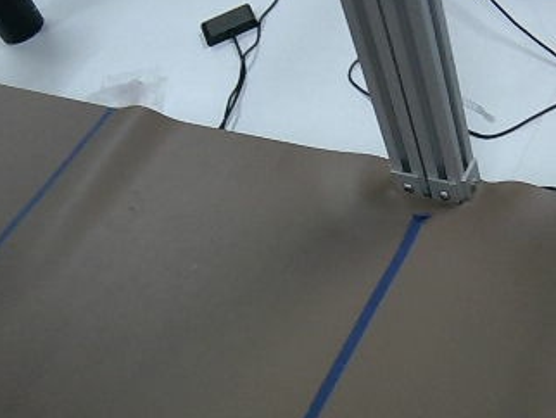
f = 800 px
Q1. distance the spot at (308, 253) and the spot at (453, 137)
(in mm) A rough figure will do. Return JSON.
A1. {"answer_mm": 156}

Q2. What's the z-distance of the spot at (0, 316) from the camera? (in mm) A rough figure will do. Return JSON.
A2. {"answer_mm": 737}

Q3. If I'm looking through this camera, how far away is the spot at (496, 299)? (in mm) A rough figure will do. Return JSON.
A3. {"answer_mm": 573}

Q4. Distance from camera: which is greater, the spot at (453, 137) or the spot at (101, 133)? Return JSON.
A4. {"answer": "spot at (101, 133)"}

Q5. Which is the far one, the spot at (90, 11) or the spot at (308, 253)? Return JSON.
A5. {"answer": "spot at (90, 11)"}

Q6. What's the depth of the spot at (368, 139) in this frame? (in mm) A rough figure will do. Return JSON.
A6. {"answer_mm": 897}

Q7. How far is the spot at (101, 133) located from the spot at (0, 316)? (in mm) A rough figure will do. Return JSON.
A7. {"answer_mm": 231}

